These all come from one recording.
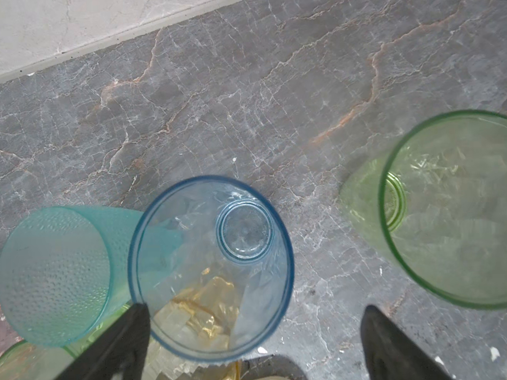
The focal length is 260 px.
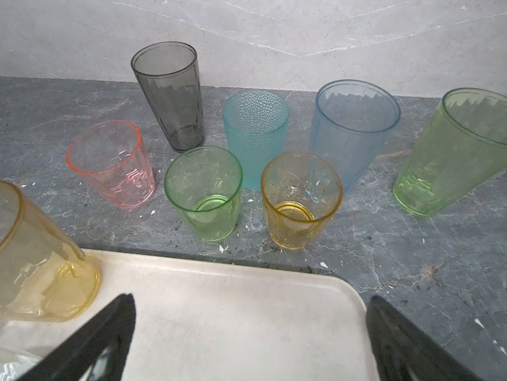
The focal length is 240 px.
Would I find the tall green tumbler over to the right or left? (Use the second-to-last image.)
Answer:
left
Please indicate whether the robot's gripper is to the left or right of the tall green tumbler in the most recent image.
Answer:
left
